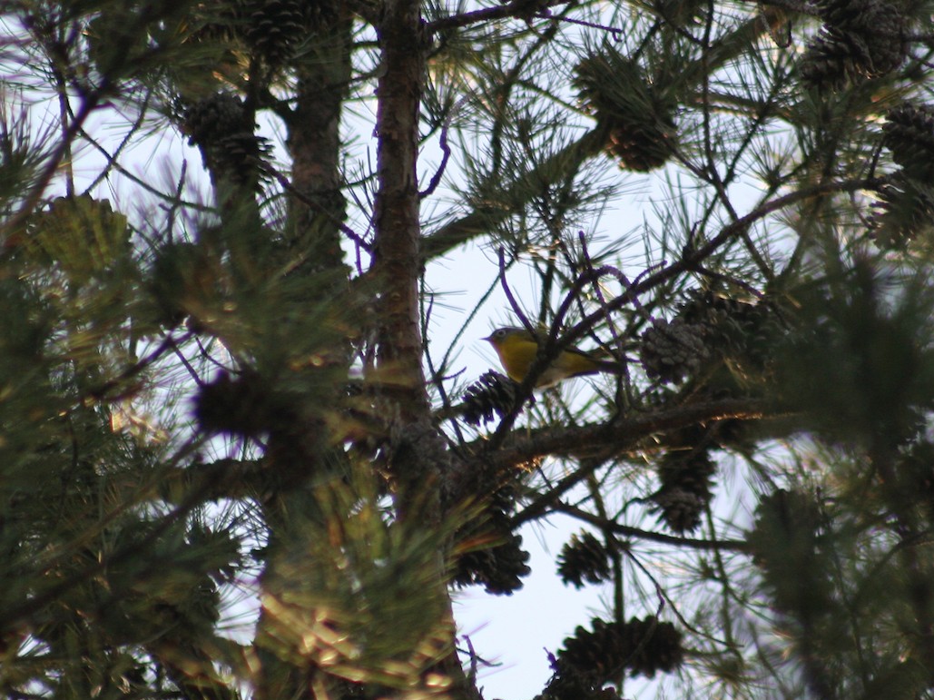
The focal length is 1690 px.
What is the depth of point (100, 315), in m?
0.73
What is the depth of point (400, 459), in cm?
90.1
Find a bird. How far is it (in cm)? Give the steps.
Location: (556, 367)
Opposite edges: (484, 339), (619, 374)
Span in pixels = √((619 − 484)² + (374 − 339)²) = 139 px
True span ≈ 12.2 cm
Depth = focal length × true span / span in pixels = 1690 × 12.2 / 139 = 148.3 cm
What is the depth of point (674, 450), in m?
1.05
